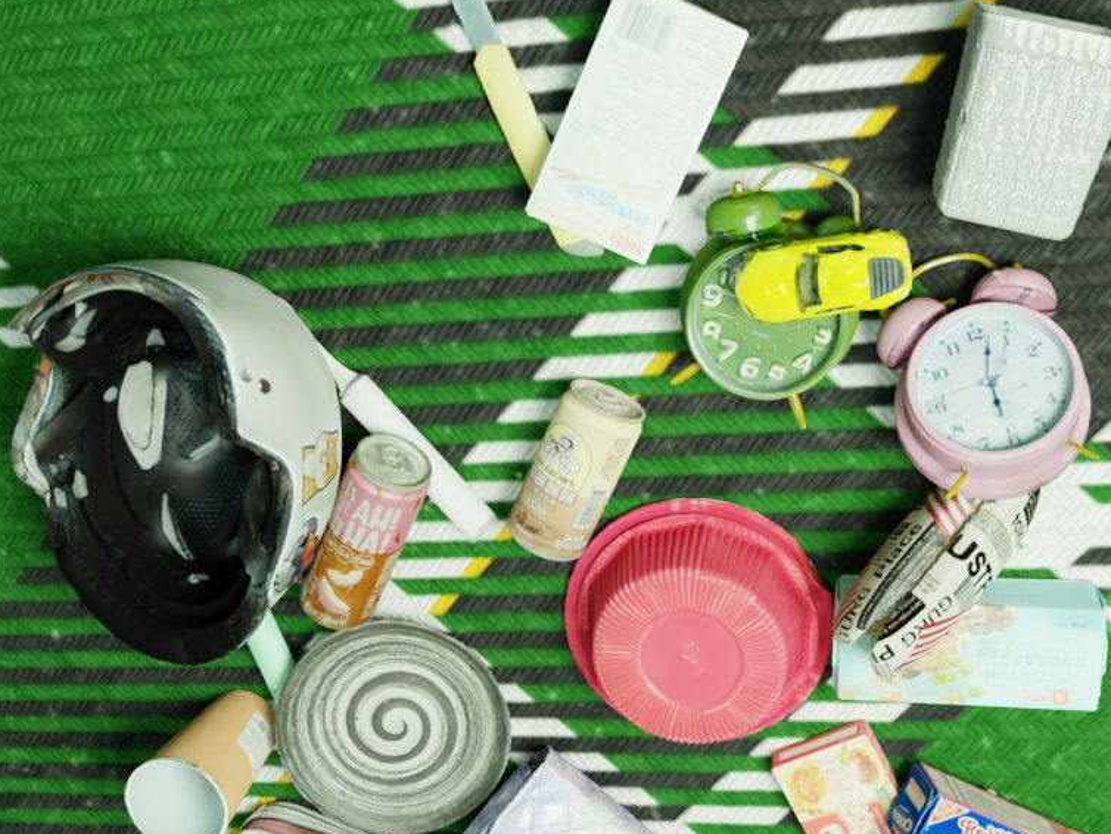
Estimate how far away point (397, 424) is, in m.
0.939
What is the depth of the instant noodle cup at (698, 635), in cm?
94.4
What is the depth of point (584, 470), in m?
0.892
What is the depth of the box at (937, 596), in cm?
86.4
